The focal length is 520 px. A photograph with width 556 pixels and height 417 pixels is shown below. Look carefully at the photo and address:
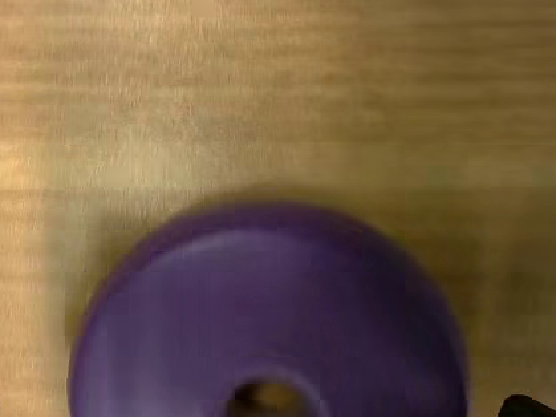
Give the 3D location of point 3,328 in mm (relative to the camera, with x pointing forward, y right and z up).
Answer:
(108, -60, -26)

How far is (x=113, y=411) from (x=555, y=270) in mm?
89

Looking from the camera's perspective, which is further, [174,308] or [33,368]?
[33,368]

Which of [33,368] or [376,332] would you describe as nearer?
[376,332]

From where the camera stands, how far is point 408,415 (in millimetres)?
89

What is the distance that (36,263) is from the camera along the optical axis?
104 mm

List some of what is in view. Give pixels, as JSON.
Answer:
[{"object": "purple ring", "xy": [155, 399]}]

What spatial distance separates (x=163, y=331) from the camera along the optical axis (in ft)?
0.284

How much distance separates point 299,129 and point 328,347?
0.040 metres

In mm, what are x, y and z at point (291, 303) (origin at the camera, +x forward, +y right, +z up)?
(86, 2, -16)

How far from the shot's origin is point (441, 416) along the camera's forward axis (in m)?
0.089

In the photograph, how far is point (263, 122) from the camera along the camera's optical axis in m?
0.099

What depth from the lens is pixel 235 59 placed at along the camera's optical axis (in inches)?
3.81

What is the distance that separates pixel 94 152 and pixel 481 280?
0.081 m

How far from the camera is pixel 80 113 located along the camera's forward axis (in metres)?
0.098

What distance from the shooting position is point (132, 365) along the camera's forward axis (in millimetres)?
88
